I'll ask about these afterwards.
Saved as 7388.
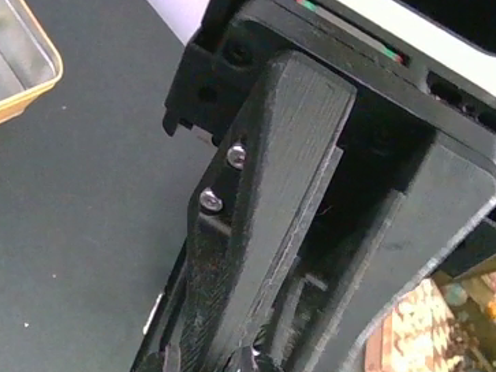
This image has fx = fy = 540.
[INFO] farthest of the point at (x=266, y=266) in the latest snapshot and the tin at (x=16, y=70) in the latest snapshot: The tin at (x=16, y=70) in the latest snapshot
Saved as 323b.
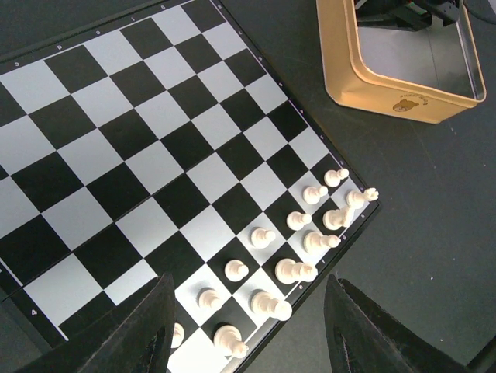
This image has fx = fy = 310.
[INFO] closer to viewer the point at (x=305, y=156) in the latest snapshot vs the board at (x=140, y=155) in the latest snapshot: The board at (x=140, y=155) in the latest snapshot
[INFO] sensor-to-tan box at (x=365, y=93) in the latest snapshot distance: 30.7 centimeters
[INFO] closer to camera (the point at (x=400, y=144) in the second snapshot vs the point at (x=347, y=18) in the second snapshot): The point at (x=347, y=18) in the second snapshot
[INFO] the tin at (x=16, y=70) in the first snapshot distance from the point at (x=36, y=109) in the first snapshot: 3.4 centimeters
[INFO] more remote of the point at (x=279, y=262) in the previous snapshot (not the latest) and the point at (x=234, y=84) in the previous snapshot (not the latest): The point at (x=234, y=84) in the previous snapshot (not the latest)
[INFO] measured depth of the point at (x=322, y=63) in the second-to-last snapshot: 11.9 centimeters
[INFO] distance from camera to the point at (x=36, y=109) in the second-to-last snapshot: 43.4 centimeters
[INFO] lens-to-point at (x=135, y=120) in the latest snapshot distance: 23.3 centimeters
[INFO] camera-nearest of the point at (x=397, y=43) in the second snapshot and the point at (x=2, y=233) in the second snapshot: The point at (x=2, y=233) in the second snapshot
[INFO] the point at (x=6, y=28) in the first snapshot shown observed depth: 40.3 centimeters
